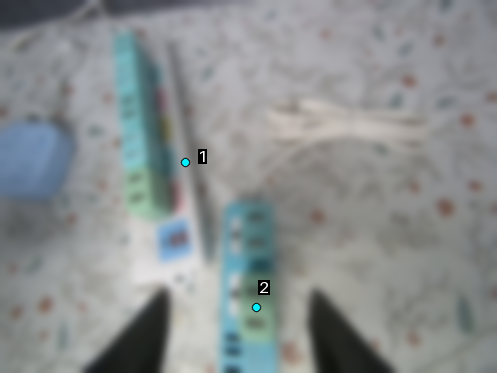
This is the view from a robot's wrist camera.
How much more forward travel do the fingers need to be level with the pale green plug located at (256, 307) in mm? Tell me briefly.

Roughly 33 mm.

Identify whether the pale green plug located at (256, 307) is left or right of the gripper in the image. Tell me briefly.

Hmm, right.

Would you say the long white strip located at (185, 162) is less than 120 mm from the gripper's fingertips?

Nope

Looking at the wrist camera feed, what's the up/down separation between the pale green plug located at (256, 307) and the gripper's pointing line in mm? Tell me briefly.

A correction of 53 mm down.

